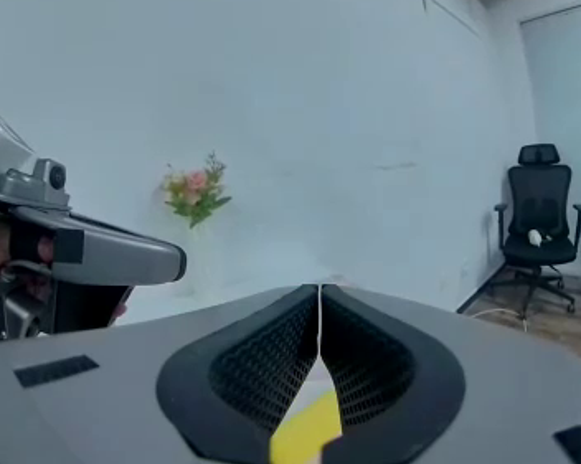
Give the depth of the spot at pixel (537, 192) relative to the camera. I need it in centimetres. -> around 134.8 cm
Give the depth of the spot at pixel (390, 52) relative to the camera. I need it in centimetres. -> around 89.3 cm
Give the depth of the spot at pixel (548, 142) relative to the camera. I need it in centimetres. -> around 131.5 cm
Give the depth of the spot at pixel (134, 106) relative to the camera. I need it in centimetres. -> around 60.3 cm
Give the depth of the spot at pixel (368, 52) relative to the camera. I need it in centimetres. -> around 84.9 cm
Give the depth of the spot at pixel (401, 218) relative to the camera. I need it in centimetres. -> around 107.2 cm
